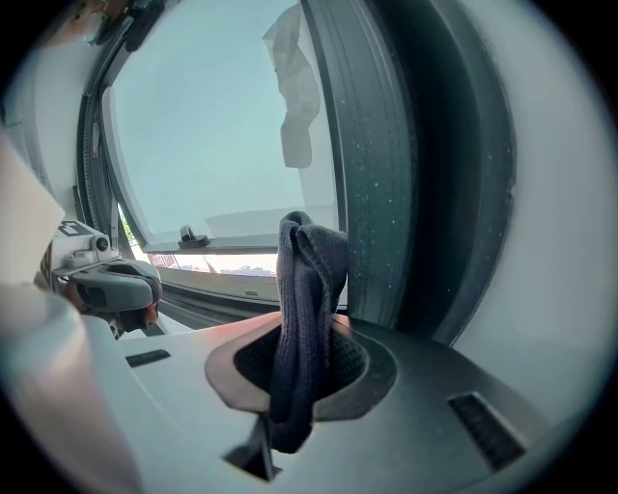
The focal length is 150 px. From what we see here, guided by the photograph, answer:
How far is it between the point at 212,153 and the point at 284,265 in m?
0.306

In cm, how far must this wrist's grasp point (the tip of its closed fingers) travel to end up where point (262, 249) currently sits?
20.3

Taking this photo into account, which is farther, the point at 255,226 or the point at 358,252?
the point at 255,226

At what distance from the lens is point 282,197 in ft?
0.869

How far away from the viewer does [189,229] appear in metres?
0.316

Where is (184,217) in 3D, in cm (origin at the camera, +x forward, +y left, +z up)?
(34.0, 34.4, 7.5)

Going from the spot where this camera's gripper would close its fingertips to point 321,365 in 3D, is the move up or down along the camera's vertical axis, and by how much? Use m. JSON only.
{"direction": "down", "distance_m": 0.022}

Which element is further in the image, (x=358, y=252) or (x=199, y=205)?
(x=199, y=205)

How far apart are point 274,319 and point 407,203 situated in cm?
10.0

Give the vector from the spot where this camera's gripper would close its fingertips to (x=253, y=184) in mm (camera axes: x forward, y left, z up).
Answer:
(156, 96, 168)

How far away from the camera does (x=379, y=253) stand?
0.078m

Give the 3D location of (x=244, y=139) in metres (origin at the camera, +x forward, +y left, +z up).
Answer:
(0.219, 0.111, 0.189)

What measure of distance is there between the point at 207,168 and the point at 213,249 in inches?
7.34

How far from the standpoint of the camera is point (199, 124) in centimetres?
21.0

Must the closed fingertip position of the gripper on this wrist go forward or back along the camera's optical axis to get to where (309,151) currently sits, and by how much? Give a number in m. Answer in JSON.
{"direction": "forward", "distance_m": 0.052}

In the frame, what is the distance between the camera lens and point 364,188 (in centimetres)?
6.7

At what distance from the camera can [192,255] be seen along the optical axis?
34.8 centimetres

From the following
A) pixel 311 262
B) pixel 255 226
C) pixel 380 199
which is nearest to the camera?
pixel 380 199

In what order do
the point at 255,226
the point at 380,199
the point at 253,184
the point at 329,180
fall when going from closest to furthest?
the point at 380,199, the point at 329,180, the point at 253,184, the point at 255,226

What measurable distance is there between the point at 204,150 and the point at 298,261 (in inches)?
13.03

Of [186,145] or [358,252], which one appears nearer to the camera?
[358,252]

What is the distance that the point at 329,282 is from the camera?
0.283 ft

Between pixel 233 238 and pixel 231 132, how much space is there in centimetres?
22.9

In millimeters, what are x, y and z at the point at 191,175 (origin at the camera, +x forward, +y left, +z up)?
(273, 271, 163)

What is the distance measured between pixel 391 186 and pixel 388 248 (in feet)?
0.110

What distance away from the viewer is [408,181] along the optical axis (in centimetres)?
6.1

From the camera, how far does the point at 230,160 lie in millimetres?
243
